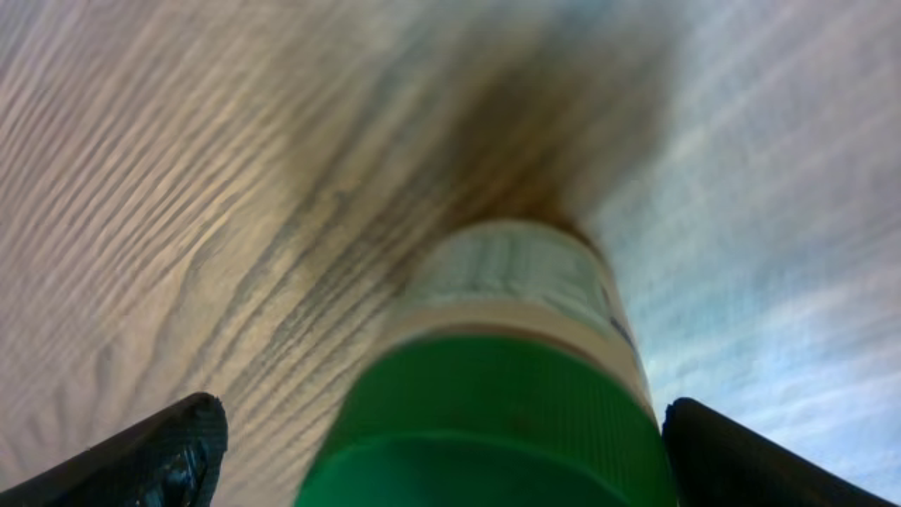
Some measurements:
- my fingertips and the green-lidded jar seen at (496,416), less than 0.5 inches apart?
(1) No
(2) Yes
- (1)
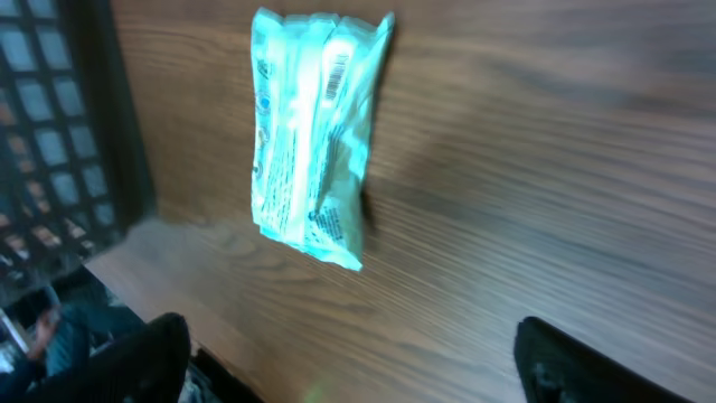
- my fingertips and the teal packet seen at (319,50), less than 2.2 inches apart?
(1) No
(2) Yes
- (1)
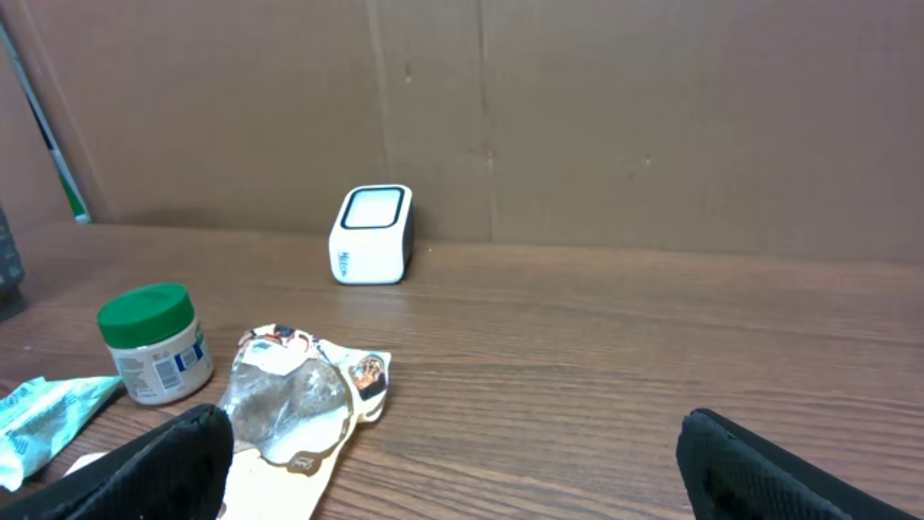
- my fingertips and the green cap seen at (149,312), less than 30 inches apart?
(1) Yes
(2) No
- (1)
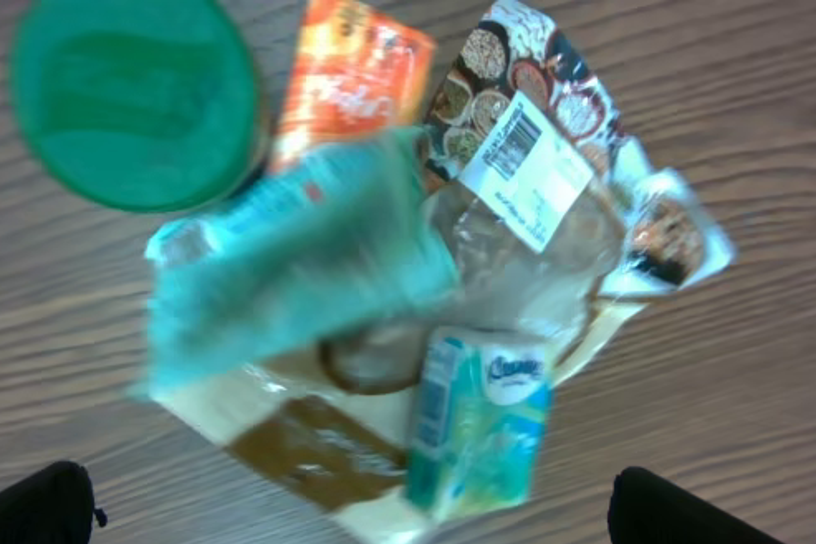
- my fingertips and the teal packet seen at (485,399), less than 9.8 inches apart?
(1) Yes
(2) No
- (1)
